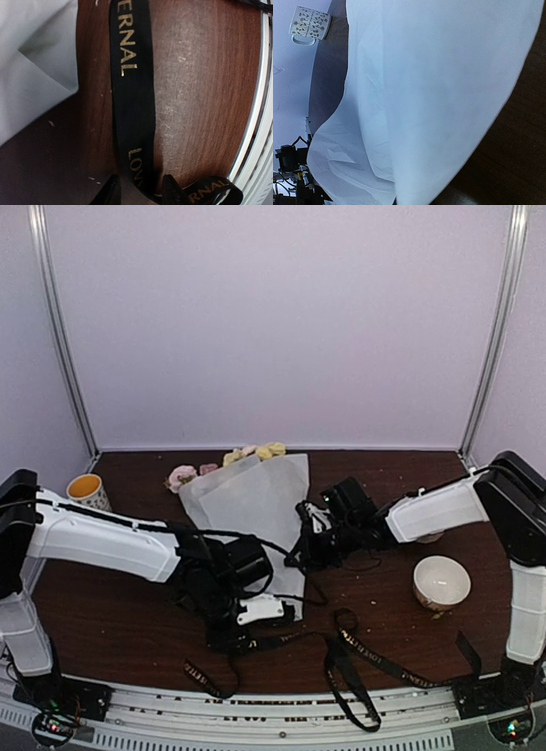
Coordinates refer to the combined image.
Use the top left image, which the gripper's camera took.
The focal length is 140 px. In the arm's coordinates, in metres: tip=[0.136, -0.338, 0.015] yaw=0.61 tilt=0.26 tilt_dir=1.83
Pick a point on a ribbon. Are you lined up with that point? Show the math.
Ribbon: pixel (132, 107)
Spot straight below the gripper: (141, 177)
Error right in the image ≈ -0.005 m
Error up in the image ≈ 0.054 m
Image right, in the arm's axes = (cos(yaw), sin(yaw)) = (cos(0.61), sin(0.61)) = (0.820, 0.573)
Image up, in the arm's axes = (-sin(yaw), cos(yaw)) = (-0.573, 0.820)
Move = error right × image right + error up × image up = -0.005 × (0.820, 0.573) + 0.054 × (-0.573, 0.820) = (-0.035, 0.041) m
Goal = tip + move = (0.136, -0.338) + (-0.035, 0.041) = (0.101, -0.297) m
Length of the move = √((-0.035)² + 0.041²) = 0.054 m
Lined up (within 0.02 m)? 0.054 ≥ 0.02, so no
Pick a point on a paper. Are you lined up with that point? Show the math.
Paper: pixel (34, 51)
Spot straight below the gripper: (141, 177)
Error right in the image ≈ -0.071 m
Error up in the image ≈ 0.092 m
Image right, in the arm's axes = (cos(yaw), sin(yaw)) = (cos(0.61), sin(0.61)) = (0.820, 0.573)
Image up, in the arm's axes = (-sin(yaw), cos(yaw)) = (-0.573, 0.820)
Move = error right × image right + error up × image up = -0.071 × (0.820, 0.573) + 0.092 × (-0.573, 0.820) = (-0.111, 0.035) m
Goal = tip + move = (0.136, -0.338) + (-0.111, 0.035) = (0.025, -0.303) m
Length of the move = √((-0.111)² + 0.035²) = 0.116 m
Lined up (within 0.02 m)? 0.116 ≥ 0.02, so no
